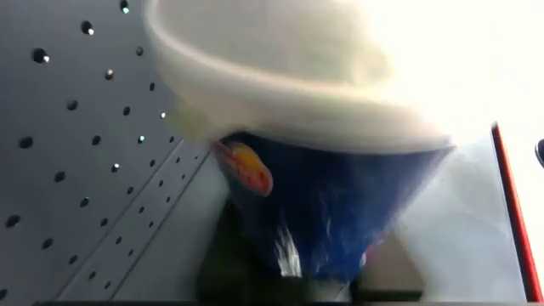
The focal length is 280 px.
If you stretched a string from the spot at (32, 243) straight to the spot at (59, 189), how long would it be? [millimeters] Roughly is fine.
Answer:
27
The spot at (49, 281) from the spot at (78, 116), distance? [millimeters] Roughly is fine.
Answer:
90
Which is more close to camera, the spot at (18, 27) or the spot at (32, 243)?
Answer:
spot at (18, 27)
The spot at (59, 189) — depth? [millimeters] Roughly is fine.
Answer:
139
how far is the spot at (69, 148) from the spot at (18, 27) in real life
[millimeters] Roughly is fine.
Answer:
56
